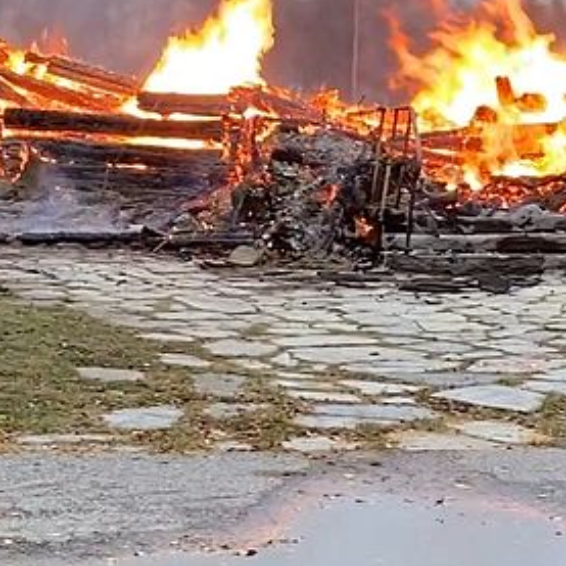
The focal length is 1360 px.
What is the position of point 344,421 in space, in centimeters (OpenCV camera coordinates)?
(29, 65, 638)

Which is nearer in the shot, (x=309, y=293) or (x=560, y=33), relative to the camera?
(x=309, y=293)

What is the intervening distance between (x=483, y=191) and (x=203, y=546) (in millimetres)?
13867

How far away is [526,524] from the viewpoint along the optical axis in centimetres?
477

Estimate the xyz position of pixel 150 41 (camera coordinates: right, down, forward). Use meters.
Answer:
(-2.90, -5.27, 29.79)

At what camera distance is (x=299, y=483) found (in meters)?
5.25

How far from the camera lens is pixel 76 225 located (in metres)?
17.9

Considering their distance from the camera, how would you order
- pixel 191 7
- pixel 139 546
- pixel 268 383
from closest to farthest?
pixel 139 546
pixel 268 383
pixel 191 7

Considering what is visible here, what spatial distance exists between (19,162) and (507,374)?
12901 mm

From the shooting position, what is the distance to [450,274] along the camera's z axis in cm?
1322

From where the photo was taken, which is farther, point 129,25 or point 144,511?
point 129,25

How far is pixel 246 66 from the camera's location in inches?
868

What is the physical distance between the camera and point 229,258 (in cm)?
1453

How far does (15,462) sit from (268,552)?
1.50m

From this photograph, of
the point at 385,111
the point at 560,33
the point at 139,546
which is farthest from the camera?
the point at 560,33

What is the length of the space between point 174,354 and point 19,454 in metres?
2.65

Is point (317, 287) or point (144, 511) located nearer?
point (144, 511)

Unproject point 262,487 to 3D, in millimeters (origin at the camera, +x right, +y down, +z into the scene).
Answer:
(-78, 781, 5175)

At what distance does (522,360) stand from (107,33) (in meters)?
23.6

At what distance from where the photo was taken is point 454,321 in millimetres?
10012

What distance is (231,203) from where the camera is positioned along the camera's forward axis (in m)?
16.6

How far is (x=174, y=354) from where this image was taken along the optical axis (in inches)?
324

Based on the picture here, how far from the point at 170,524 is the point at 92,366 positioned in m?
3.07
